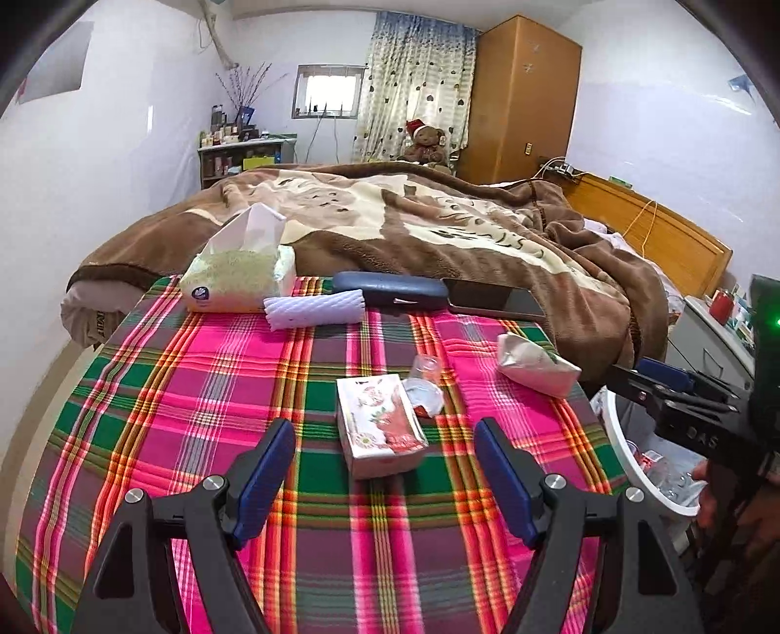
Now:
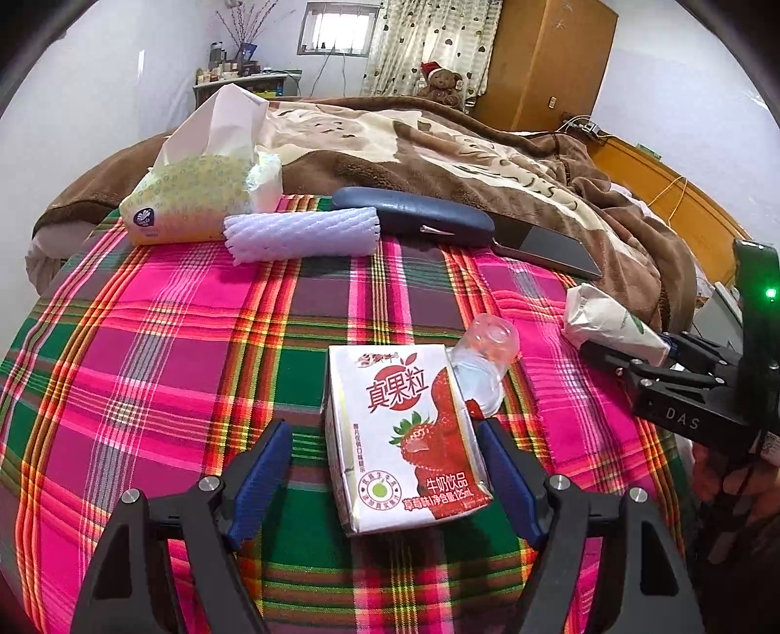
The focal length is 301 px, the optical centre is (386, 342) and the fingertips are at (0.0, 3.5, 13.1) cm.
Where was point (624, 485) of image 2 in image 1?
[544, 462]
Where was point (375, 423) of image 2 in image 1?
[362, 411]
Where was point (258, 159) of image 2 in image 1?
[280, 254]
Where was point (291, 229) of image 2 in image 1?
[308, 308]
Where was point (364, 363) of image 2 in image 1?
[354, 383]
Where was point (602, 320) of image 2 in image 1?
[524, 358]
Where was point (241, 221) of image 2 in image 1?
[275, 302]
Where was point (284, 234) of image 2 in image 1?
[303, 311]
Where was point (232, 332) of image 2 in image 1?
[275, 372]
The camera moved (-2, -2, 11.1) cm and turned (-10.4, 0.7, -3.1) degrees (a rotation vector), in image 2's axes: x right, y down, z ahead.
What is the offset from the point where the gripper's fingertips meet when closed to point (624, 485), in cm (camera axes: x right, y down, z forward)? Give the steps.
In image 1: (544, 462)
Lens distortion: too large to triangulate
Depth ≈ 12.7 cm
Right of the camera ≈ 14.9 cm
Down from the camera ≈ 8.9 cm
Offset = (right, down, depth) − fingertips = (14.9, 8.9, 12.7) − (0.0, 3.5, 13.1) = (14.9, 5.4, -0.4) cm
Between the fingers? no
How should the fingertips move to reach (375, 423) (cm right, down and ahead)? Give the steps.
In image 1: (362, 411)
Lens distortion: small
Corrected for the turn = (362, 411) rotated by (10.4, -0.7, 3.1) degrees = (357, 354)
Shift in y = 354 − 423 = -69 px
Pixels from centre = 354 − 342 = 12 px
Depth = (focal length × move down − pixels from centre × move ahead) ÷ shift = (301 × (-2) − 12 × 11.1) ÷ (-69) = (-602 − 133.2) ÷ (-69) = -735.2 ÷ (-69) = 10.7 cm
Right of the camera = (x − centre x) × depth ÷ focal length = (375 − 386) × 10.7 ÷ 301 = -0.4 cm
Down from the camera = (y − centre y) × depth ÷ focal length = (423 − 342) × 10.7 ÷ 301 = 2.9 cm
Offset = (right, down, depth) − fingertips = (-0.4, 2.9, 10.7) − (0.0, 3.5, 13.1) = (-0.4, -0.6, -2.4) cm
Between the fingers? maybe
